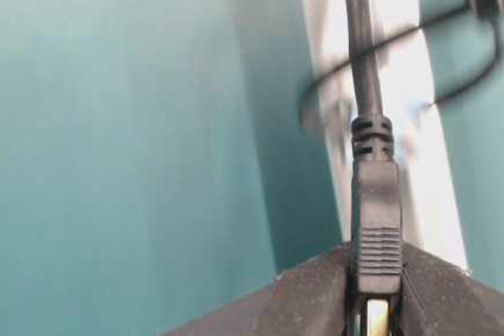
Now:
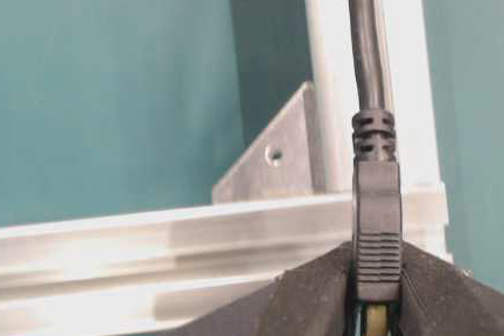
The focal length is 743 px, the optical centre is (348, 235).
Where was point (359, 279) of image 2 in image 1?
moved
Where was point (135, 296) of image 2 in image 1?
out of view
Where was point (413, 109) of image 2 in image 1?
out of view
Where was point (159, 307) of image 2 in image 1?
out of view
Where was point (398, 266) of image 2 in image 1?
moved
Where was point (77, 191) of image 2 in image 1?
out of view
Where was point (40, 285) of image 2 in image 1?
out of view
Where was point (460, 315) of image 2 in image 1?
on the gripper
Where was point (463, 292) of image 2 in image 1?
on the gripper
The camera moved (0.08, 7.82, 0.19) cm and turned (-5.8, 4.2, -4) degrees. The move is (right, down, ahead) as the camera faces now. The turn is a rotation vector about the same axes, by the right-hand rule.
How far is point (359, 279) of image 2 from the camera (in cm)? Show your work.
Same point in image 1: it moved, so can't triangulate
Depth by eye ≈ 13.2 cm
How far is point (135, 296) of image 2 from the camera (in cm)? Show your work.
Same point in image 1: out of view, so can't triangulate
Depth by eye ≈ 18.6 cm
